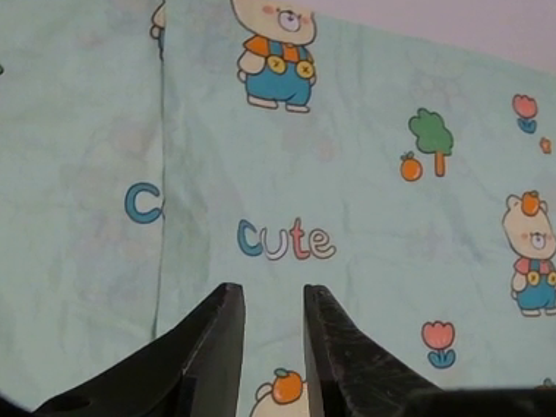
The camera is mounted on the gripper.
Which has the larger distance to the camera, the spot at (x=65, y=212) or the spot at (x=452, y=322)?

The spot at (x=452, y=322).

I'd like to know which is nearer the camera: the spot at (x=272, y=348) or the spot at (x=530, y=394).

The spot at (x=530, y=394).

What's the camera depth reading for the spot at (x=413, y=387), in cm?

8.0 cm.

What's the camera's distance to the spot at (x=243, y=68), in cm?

42.0 cm.

